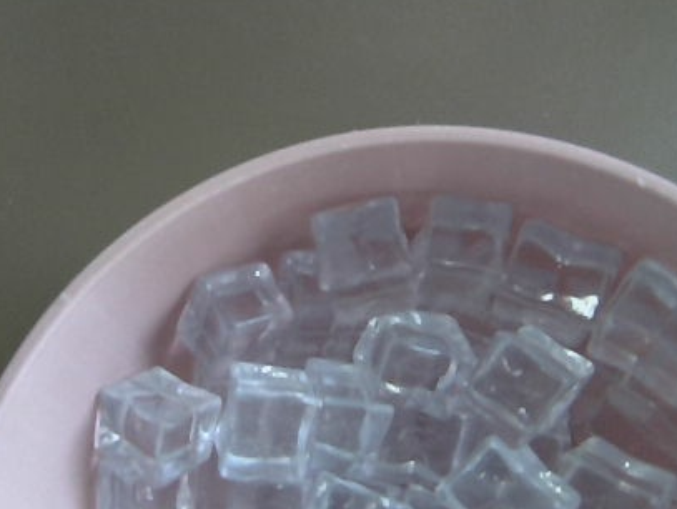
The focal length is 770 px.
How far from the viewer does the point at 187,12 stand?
260 millimetres

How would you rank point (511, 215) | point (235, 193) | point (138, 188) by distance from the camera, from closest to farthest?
point (235, 193)
point (511, 215)
point (138, 188)

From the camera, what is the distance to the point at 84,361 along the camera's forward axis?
17.4cm

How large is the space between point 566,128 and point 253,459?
151 mm

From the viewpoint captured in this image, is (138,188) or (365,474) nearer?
(365,474)

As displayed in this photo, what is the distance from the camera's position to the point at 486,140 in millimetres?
157

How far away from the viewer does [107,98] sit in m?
0.256

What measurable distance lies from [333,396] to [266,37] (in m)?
0.129

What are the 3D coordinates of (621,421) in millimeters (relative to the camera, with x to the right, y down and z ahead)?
(68, 40, 195)

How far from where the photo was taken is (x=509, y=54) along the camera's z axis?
263mm

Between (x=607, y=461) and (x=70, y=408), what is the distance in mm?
130

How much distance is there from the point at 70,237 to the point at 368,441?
12.3 centimetres

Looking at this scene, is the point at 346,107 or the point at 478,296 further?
the point at 346,107

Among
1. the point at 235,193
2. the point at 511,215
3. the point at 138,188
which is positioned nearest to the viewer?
the point at 235,193

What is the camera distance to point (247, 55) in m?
0.259

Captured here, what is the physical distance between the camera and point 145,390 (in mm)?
194

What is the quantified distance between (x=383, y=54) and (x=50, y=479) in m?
0.169

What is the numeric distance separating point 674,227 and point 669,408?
48 millimetres

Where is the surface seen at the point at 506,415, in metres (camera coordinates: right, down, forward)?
(0.041, 0.039, 0.193)

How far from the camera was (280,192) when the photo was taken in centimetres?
16.9

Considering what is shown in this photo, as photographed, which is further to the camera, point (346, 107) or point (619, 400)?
point (346, 107)

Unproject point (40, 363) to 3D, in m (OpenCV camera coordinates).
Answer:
(-0.062, 0.023, 0.157)

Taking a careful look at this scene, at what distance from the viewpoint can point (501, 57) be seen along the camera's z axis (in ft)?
0.864
